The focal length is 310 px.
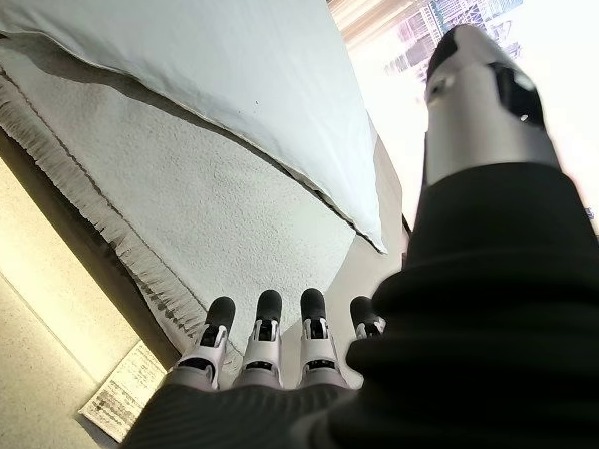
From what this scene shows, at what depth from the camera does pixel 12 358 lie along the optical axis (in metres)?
0.52

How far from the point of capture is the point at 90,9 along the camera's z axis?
0.43m

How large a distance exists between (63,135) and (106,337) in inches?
16.39

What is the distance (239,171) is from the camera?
1.883 ft

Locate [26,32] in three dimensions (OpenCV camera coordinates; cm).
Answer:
(-37.3, -26.3, 41.4)

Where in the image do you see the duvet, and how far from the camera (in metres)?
(203, 70), 0.513 metres

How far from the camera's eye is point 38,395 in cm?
52.6

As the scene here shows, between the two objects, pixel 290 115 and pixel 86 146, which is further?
pixel 290 115

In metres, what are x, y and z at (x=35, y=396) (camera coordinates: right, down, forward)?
(-0.457, 0.298, 0.522)

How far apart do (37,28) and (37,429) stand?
0.63m

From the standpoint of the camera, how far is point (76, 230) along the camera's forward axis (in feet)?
1.68

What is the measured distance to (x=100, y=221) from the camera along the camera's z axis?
19.50 inches

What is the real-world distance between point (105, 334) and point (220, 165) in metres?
0.44

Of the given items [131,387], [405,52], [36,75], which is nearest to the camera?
[36,75]

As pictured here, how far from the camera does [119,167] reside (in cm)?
49.3

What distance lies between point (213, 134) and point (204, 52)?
132 mm

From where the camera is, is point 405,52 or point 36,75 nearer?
point 36,75

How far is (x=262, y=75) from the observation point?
0.62 metres
